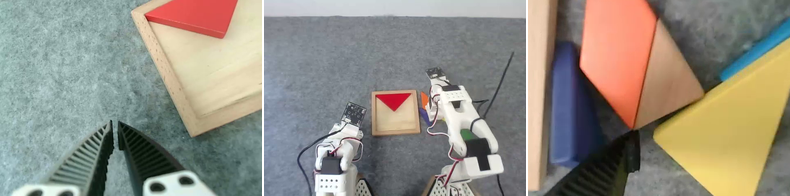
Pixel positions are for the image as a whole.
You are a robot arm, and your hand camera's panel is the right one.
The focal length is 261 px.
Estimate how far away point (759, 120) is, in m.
0.109
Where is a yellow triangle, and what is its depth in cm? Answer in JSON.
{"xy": [734, 132], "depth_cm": 11.3}
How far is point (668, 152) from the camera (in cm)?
11.7
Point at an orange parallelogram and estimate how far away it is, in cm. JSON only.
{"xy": [615, 57], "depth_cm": 10.1}
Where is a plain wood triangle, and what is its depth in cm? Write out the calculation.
Position in the image: (668, 80)
Edge pixels: (646, 73), (700, 85)
Size in pixels = sqrt((700 - 646)^2 + (85 - 73)^2) = 55 px
Actual size: about 2.3 cm
Depth = focal length * actual size / size in pixels = 261 * 2.3 / 55 = 10.9 cm
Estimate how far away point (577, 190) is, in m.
0.086
